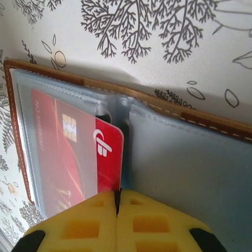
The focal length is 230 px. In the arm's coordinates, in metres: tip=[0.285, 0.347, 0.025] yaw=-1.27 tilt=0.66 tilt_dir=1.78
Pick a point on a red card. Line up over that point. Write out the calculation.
Red card: pixel (108, 149)
Spot straight below the gripper: (134, 184)
Gap right in the picture: about -0.001 m
Gap up in the picture: about 0.025 m
Picture right, in the arm's axes = (cos(yaw), sin(yaw)) = (cos(-1.27), sin(-1.27)) = (0.296, -0.955)
Picture up, in the arm's axes = (-sin(yaw), cos(yaw)) = (0.955, 0.296)
Move = gap right * picture right + gap up * picture up = -0.001 * (0.296, -0.955) + 0.025 * (0.955, 0.296) = (0.024, 0.008) m
Goal = tip + move = (0.285, 0.347) + (0.024, 0.008) = (0.309, 0.355) m
Distance to move = sqrt(0.024^2 + 0.008^2) = 0.025 m
Lined up to begin with (within 0.02 m)? 0.025 >= 0.02, so no
